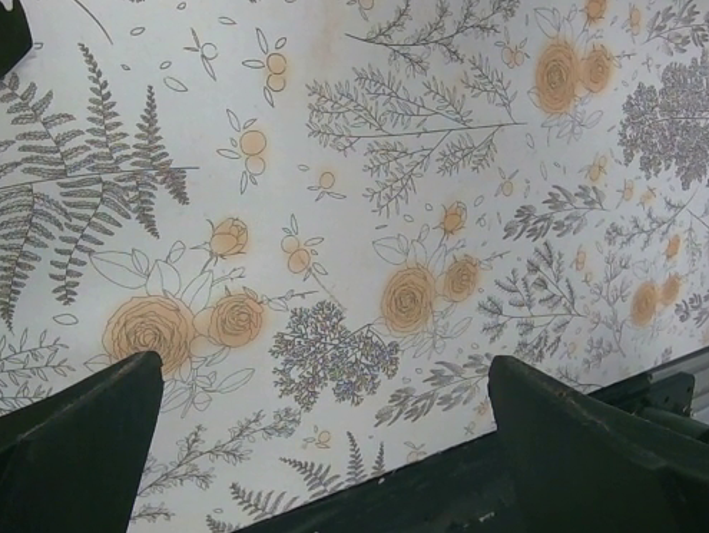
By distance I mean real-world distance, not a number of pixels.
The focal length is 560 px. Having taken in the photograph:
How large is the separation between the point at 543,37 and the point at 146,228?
26.3cm

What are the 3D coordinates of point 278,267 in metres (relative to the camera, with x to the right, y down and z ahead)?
(-0.037, 0.001, 0.273)

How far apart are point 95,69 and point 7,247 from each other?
7.5cm

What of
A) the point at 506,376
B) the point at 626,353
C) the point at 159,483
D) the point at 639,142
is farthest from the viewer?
the point at 626,353

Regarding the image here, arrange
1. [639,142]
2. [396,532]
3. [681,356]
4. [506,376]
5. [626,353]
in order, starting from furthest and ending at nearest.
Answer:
[681,356], [626,353], [639,142], [396,532], [506,376]

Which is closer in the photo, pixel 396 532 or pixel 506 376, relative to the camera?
pixel 506 376

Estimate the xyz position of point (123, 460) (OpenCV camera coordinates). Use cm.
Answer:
(-5.1, 4.3, 12.0)

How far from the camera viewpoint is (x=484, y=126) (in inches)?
13.20

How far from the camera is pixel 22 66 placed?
0.20m

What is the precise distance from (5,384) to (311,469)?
163 mm

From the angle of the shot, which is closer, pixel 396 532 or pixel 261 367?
pixel 261 367

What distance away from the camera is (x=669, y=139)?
1.481 feet

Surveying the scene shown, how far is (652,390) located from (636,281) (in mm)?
119

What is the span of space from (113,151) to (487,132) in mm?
211

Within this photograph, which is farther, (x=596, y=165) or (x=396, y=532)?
(x=596, y=165)

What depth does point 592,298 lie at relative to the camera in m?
0.43

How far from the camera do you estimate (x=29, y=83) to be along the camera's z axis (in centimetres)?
20.2

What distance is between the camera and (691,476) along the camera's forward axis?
0.07 meters

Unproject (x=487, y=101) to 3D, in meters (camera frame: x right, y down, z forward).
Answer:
(0.077, -0.095, 0.333)

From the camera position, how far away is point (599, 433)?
0.09 m

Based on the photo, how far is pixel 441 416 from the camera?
14.16 inches

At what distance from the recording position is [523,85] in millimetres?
347
